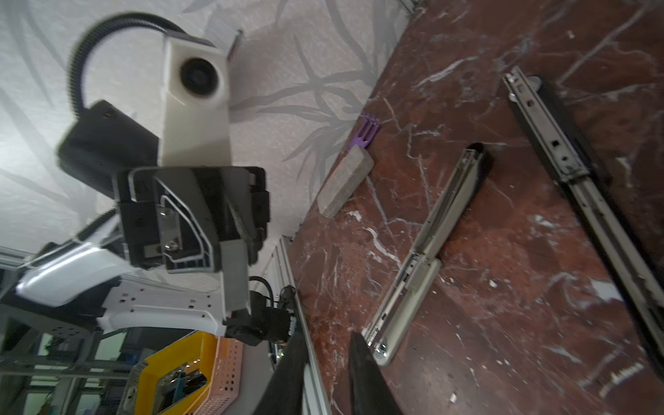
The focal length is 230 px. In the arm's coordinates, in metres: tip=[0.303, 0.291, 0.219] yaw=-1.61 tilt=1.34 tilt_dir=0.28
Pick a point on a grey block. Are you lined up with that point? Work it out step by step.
Grey block: at (353, 167)
Going straight down, the gripper lands at: (531, 380)
Error right in the picture ≈ -0.131 m
Error up in the picture ≈ 0.354 m
Picture right, in the arm's axes = (cos(yaw), sin(yaw)) = (cos(-1.61), sin(-1.61)) = (-0.039, -0.999)
Picture up, in the arm's axes = (-sin(yaw), cos(yaw)) = (0.999, -0.039)
Move = error right * picture right + error up * picture up = -0.131 * (-0.039, -0.999) + 0.354 * (0.999, -0.039) = (0.359, 0.117) m
Target = tip + move = (0.303, 0.291) + (0.359, 0.117) = (0.662, 0.408) m
Distance to move = sqrt(0.359^2 + 0.117^2) = 0.378 m
Lined up (within 0.02 m)? 0.378 >= 0.02, so no
